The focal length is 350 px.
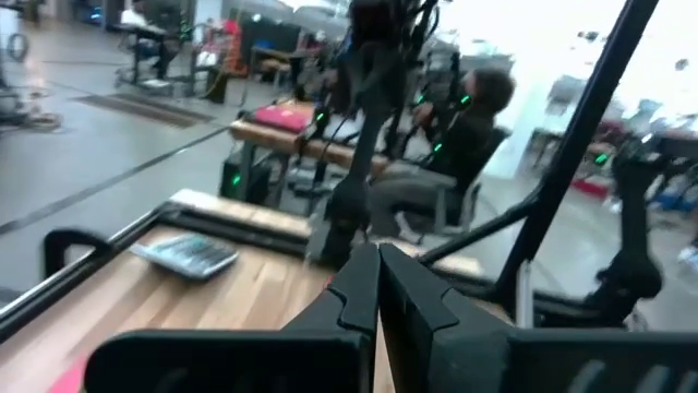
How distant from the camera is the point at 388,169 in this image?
184.2 centimetres

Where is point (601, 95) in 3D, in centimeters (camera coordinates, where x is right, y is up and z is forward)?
(41.7, 17.2, 58.1)

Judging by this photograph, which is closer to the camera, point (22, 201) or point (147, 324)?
point (147, 324)

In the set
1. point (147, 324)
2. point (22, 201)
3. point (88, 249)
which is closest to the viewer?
point (147, 324)

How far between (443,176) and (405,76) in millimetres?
1543

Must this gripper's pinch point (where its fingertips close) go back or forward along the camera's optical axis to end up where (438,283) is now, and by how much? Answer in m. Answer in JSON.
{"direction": "back", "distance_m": 0.033}

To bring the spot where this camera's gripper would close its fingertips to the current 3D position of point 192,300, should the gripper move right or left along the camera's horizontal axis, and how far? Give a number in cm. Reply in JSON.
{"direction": "left", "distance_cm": 25.1}

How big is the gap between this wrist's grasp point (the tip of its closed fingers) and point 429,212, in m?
1.774

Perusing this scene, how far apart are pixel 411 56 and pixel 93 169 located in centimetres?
321.0

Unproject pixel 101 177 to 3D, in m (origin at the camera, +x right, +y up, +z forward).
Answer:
(-1.928, 0.168, 2.705)

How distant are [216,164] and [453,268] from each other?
317.3 centimetres

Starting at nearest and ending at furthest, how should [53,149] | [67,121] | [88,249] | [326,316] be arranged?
[326,316] < [88,249] < [53,149] < [67,121]

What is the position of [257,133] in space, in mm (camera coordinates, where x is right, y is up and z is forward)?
(-448, 314, 1694)

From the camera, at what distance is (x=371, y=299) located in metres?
0.068

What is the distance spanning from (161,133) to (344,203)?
3945 millimetres

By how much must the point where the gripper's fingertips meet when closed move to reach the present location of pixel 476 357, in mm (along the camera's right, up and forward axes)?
(6, -1, -64)

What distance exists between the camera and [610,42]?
0.563 m

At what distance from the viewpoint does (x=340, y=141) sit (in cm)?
181.2

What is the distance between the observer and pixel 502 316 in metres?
0.699

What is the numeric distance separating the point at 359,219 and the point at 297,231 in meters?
0.177

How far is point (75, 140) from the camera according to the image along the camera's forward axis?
10.530 ft

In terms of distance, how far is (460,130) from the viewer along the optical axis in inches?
70.69

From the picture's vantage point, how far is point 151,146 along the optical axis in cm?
351.5

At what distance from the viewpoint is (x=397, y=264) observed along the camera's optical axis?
87 millimetres

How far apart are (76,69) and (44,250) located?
6.266 m

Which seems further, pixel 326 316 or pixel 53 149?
pixel 53 149
